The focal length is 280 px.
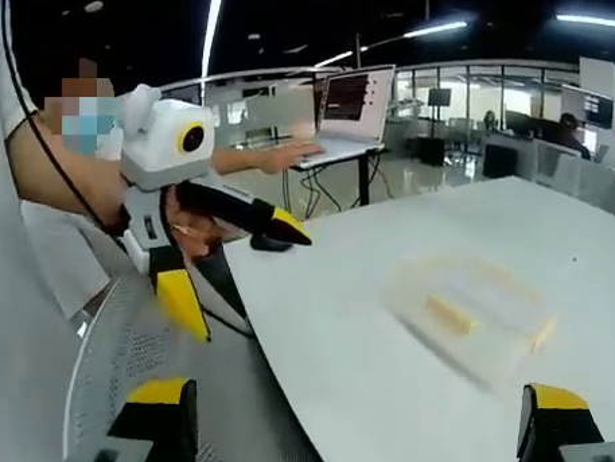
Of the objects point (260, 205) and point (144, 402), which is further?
point (260, 205)

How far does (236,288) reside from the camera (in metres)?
0.48

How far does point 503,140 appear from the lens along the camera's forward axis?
138.09 inches

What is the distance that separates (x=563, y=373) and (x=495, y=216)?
1.663 ft

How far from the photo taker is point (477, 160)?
4353 millimetres

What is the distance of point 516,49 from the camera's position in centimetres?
345.2

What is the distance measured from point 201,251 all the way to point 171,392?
23.0cm

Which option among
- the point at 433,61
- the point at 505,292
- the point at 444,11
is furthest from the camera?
the point at 433,61

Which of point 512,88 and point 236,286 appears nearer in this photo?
point 236,286

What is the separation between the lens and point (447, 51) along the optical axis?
4499 millimetres

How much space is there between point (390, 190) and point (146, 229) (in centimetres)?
349.8

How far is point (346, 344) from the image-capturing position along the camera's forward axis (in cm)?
31.9

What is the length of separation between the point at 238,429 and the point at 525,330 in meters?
0.36

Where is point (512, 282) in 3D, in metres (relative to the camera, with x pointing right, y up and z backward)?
(0.330, -0.081, -0.370)

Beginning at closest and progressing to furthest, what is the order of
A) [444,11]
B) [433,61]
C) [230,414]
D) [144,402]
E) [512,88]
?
1. [144,402]
2. [230,414]
3. [444,11]
4. [512,88]
5. [433,61]

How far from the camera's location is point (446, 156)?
4685 mm

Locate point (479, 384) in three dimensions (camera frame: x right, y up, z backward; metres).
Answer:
(0.176, -0.163, -0.226)

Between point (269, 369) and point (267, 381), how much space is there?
1.8 cm

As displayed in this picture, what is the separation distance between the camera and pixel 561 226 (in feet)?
1.72

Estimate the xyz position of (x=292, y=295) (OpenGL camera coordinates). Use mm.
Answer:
(-24, -97, -423)

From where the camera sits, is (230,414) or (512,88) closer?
(230,414)

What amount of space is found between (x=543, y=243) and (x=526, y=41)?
217.00 inches

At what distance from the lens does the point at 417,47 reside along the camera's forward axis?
15.825ft
